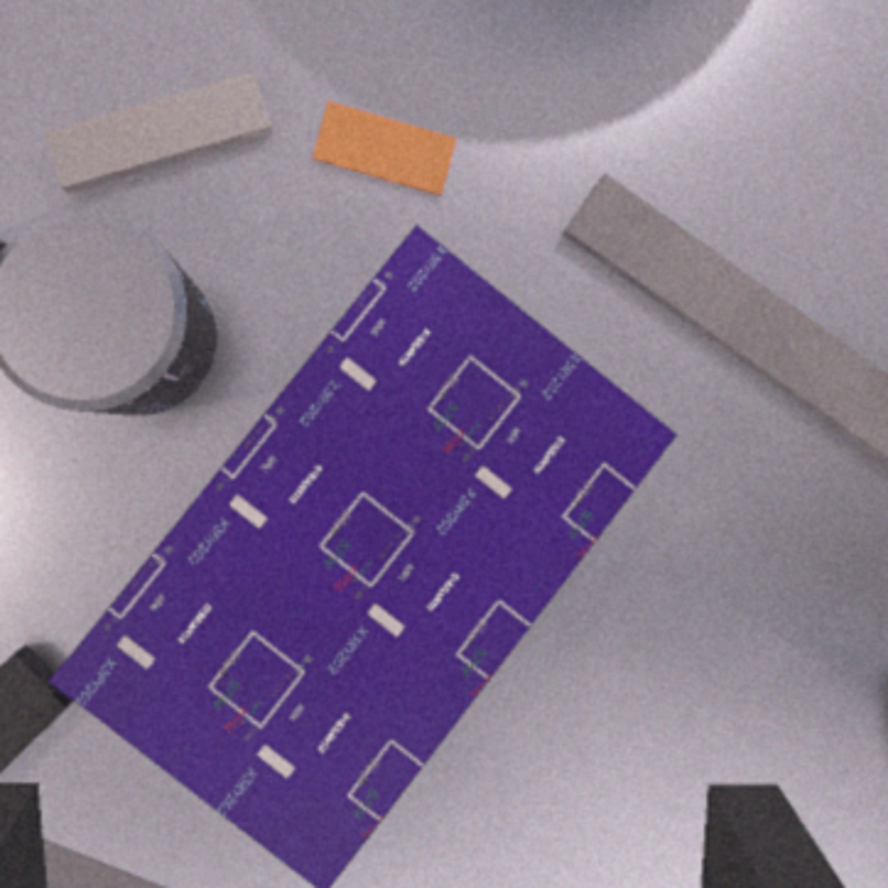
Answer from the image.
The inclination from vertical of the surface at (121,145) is 90°.
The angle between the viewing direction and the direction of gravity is 7°.
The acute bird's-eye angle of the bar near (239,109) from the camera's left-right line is 18°.
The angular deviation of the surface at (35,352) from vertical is 90°.
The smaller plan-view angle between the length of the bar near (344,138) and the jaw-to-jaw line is 15°.
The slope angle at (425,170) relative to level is 0°.
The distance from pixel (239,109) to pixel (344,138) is 5.2 cm.
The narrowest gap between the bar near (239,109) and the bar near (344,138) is 2.2 cm.
